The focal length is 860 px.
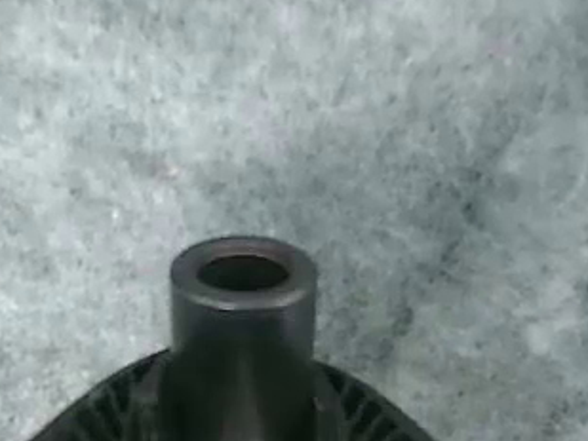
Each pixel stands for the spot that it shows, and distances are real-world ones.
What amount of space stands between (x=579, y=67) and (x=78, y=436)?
9.2 centimetres

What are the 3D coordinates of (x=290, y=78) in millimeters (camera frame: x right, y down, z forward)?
(-1, -22, 134)

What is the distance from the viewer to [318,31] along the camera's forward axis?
0.133 meters

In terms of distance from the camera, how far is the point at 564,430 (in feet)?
0.456

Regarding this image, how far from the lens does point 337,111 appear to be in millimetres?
134

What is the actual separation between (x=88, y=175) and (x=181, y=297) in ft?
0.117

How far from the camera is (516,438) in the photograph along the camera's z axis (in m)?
0.139

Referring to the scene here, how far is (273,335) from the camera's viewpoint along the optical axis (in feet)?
0.350

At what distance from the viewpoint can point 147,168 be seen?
0.439 ft

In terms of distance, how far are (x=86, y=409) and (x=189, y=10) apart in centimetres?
6.2

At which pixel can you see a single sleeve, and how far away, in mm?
[242,341], 106 mm

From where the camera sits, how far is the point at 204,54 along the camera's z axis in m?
0.133

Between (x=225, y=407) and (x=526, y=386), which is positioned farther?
(x=526, y=386)

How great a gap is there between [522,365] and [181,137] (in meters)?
0.066

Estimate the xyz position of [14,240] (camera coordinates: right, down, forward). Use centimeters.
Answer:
(-4.4, 0.3, 13.4)

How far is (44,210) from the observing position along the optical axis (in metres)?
0.134
